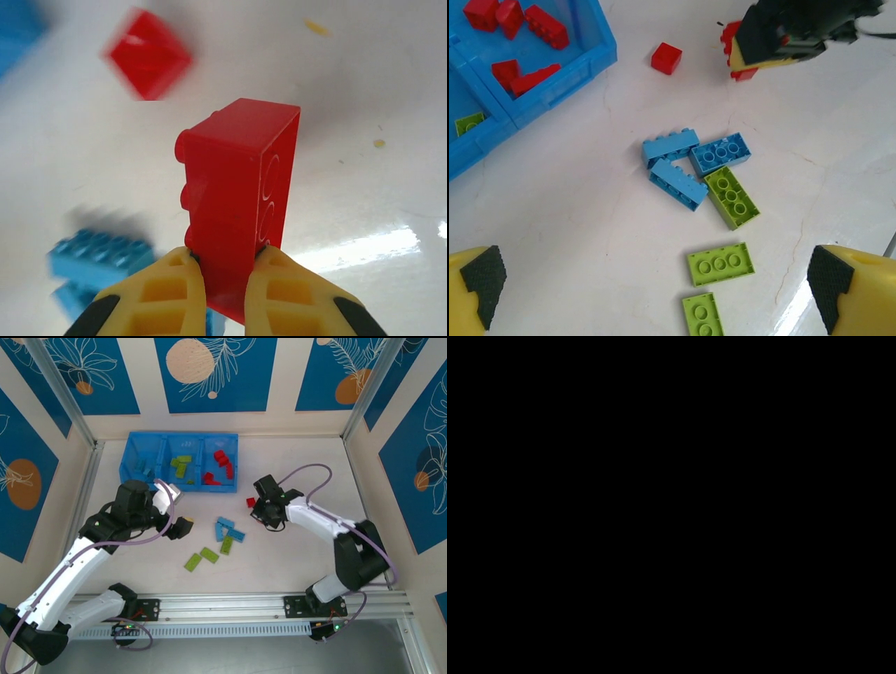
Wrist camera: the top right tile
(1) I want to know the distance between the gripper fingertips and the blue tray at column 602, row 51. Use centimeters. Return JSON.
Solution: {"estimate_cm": 31.8}
